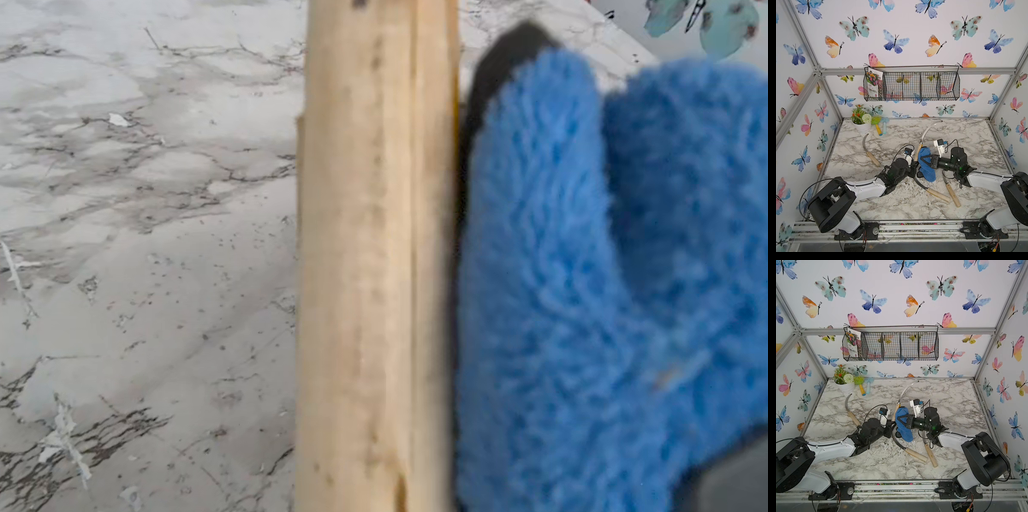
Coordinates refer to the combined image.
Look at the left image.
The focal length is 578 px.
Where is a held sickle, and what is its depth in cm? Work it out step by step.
Position in the image: (371, 334)
Opposite edges: (297, 314), (452, 314)
Apparent size = 452 − 297 = 155 px
Actual size ≈ 1.8 cm
Distance = focal length × actual size ÷ apparent size = 578 × 1.8 ÷ 155 = 6.7 cm
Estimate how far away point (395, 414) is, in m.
0.07
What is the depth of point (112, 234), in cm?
28.1
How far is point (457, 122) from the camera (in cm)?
7.0
